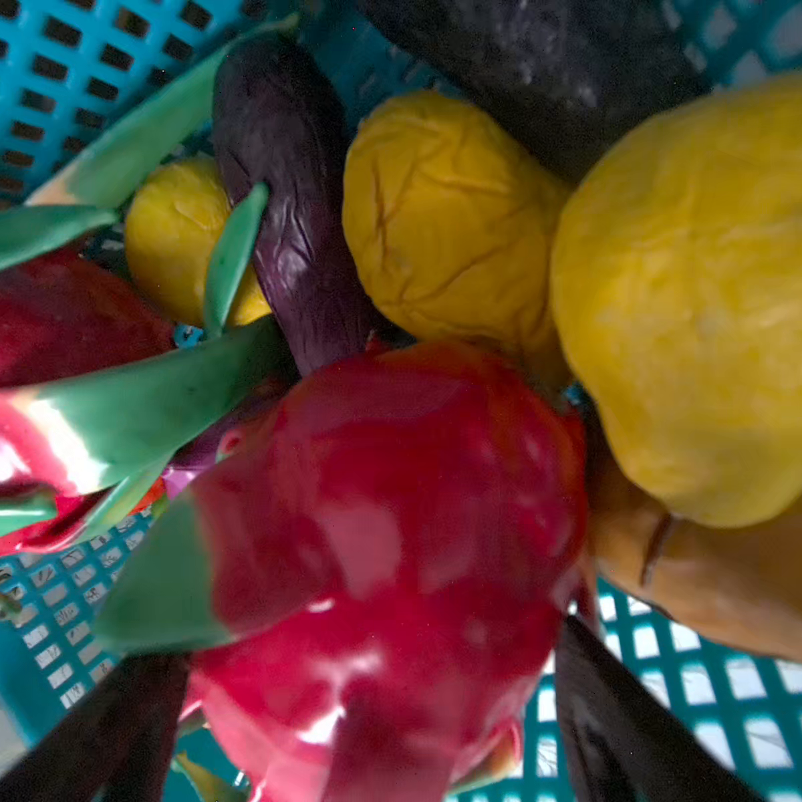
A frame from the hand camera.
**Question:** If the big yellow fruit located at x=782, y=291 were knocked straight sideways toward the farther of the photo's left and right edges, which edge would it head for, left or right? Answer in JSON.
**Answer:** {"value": "left"}

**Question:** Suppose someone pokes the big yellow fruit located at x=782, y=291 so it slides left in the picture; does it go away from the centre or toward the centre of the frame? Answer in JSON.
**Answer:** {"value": "toward the centre"}

